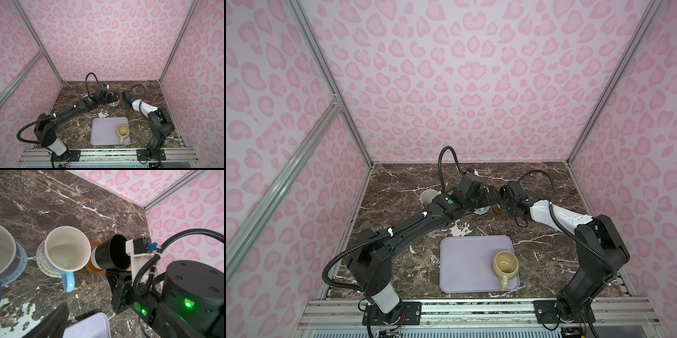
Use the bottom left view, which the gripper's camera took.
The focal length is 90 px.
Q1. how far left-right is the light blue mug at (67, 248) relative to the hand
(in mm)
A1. left by 125

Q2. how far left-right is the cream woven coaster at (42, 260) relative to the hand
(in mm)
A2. left by 171

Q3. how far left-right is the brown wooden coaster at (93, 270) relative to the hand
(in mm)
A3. left by 58

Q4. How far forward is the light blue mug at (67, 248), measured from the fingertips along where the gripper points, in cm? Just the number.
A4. 18.7

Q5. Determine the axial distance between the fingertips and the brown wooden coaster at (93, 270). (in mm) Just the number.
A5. 189

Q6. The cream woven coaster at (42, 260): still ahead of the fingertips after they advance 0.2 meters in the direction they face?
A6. no

